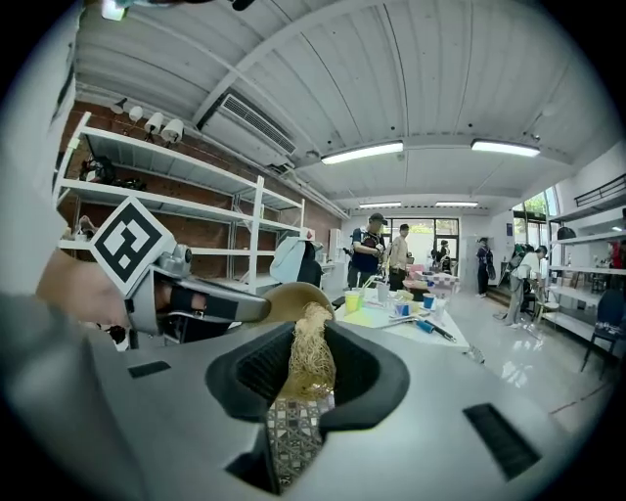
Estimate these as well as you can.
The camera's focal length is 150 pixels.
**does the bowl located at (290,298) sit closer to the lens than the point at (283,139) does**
yes

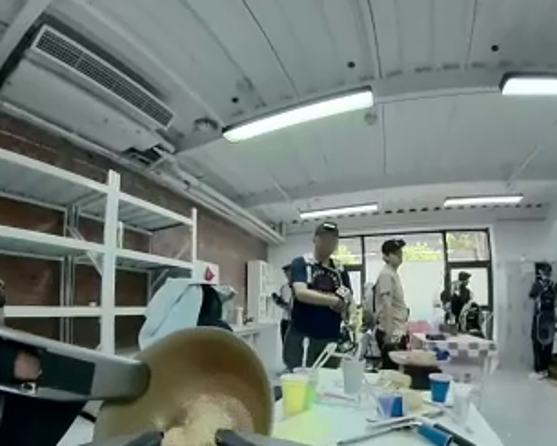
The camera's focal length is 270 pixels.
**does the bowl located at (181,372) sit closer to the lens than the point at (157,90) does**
yes

